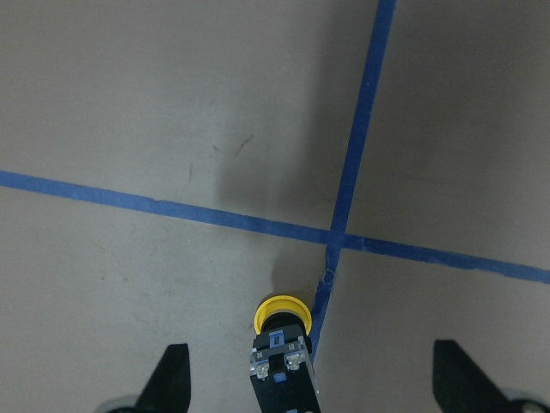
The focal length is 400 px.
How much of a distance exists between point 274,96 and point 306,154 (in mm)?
40

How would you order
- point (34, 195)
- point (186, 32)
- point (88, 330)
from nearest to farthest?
point (186, 32) → point (34, 195) → point (88, 330)

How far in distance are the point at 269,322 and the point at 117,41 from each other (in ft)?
0.63

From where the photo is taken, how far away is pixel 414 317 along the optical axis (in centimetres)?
27.6

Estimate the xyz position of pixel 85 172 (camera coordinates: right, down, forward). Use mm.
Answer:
(-120, -22, 249)

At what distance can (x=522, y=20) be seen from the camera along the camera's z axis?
0.766 ft

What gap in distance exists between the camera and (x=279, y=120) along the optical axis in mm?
244

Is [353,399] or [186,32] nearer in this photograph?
[186,32]

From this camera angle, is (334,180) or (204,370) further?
(204,370)

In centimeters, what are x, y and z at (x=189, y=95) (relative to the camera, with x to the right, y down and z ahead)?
(-5.3, -6.7, 24.0)

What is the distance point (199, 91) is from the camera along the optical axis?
0.24 m

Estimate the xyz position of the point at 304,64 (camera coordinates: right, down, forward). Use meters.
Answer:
(0.016, -0.085, 0.237)

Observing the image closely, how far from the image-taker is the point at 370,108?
24.3 cm

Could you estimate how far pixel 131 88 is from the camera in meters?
0.24

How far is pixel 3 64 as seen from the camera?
233 mm

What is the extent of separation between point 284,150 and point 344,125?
0.131 ft

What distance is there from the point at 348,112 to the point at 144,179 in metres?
0.13

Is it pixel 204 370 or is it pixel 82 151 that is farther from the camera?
pixel 204 370

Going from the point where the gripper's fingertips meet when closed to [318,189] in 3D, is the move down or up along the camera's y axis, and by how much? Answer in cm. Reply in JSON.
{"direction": "up", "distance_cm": 6.9}

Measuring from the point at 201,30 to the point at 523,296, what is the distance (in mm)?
273

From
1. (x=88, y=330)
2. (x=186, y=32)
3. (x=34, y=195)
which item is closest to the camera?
(x=186, y=32)

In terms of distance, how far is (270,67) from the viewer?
23.7 centimetres

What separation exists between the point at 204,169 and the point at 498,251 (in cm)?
20.1

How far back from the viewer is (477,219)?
0.856 feet

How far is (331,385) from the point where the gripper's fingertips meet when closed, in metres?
0.15

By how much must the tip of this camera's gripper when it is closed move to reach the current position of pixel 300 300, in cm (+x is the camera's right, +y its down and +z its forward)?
(0.3, 0.5, 11.0)

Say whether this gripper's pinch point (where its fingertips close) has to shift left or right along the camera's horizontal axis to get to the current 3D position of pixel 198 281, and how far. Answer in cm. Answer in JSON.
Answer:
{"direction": "left", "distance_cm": 6.6}
